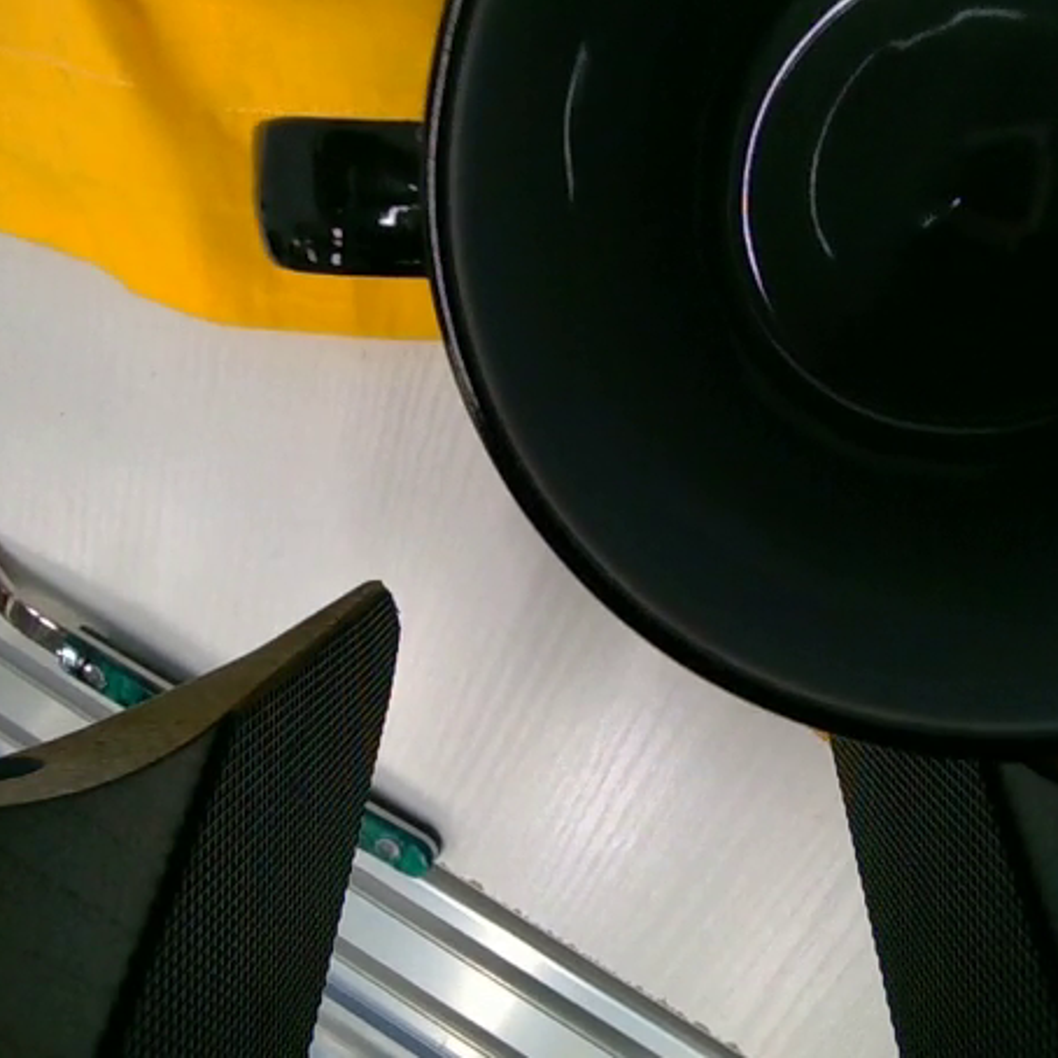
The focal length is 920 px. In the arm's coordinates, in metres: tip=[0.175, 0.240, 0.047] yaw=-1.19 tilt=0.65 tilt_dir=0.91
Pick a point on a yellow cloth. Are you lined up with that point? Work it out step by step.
Yellow cloth: pixel (71, 92)
Where the gripper would land if lowered straight down: (665, 536)
Error right in the picture ≈ -0.122 m
Error up in the picture ≈ 0.082 m
Picture right, in the arm's axes = (cos(yaw), sin(yaw)) = (cos(-1.19), sin(-1.19)) = (0.372, -0.928)
Picture up, in the arm's axes = (-sin(yaw), cos(yaw)) = (0.928, 0.372)
Move = error right × picture right + error up × picture up = -0.122 × (0.372, -0.928) + 0.082 × (0.928, 0.372) = (0.031, 0.144) m
New position = tip + move = (0.175, 0.240) + (0.031, 0.144) = (0.206, 0.384) m
Length of the move = √(0.031² + 0.144²) = 0.147 m
Lined up (within 0.02 m)? 0.147 ≥ 0.02, so no
